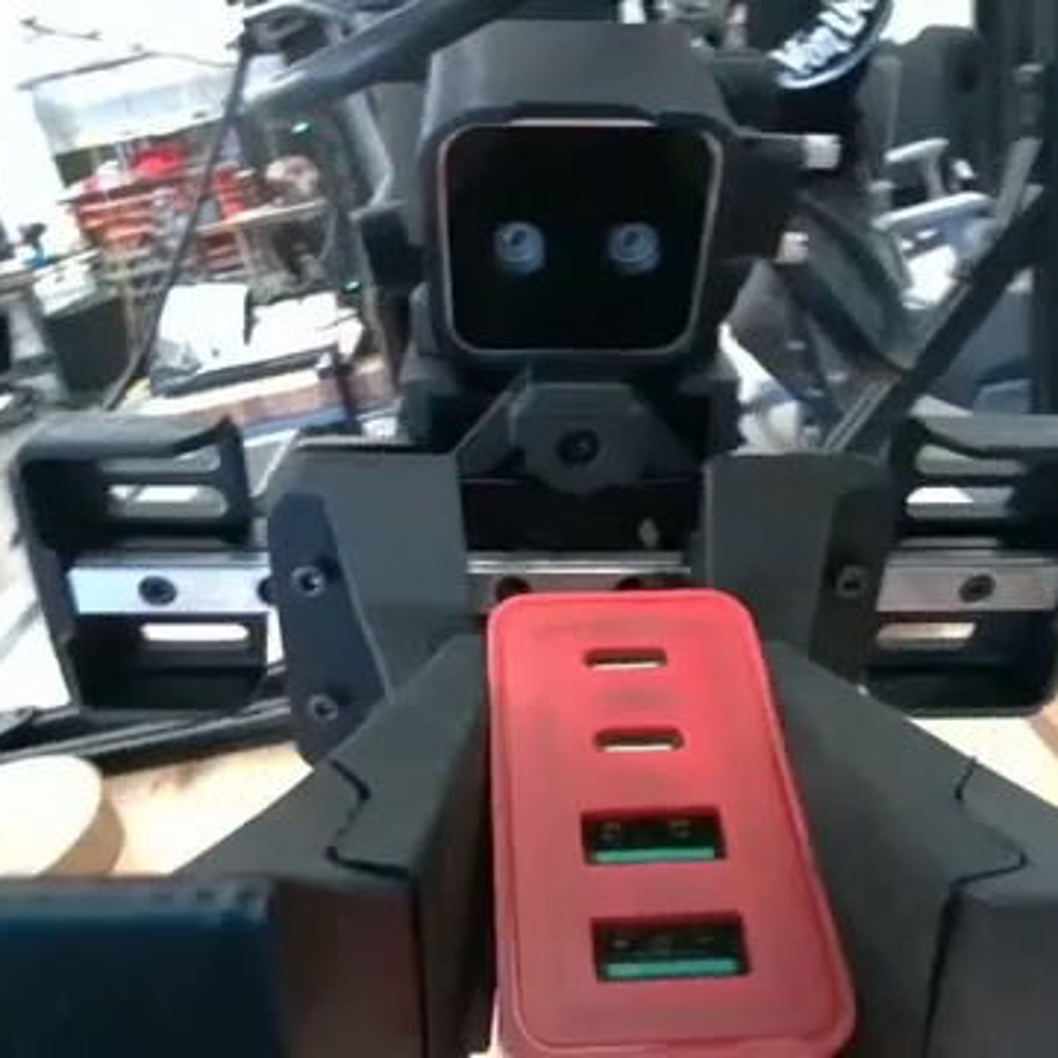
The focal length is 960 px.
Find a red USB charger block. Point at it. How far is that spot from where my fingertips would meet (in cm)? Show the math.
Where the fingertips would meet: at (619, 704), depth ≈ 11.0 cm
Red USB charger block: at (659, 900), depth ≈ 7.8 cm
Ahead = object depth - fingertip depth = 7.8 - 11.0 = -3.2 cm
Right of the fingertips ≈ 0.0 cm
Down from the fingertips ≈ 1.1 cm
Straight-line distance = √(ahead² + right² + down²) = √((-3.2)² + 0.0² + 1.1²) = 3.4 cm
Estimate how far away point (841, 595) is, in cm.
14.6
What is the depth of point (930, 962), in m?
0.065
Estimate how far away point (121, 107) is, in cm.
389.6
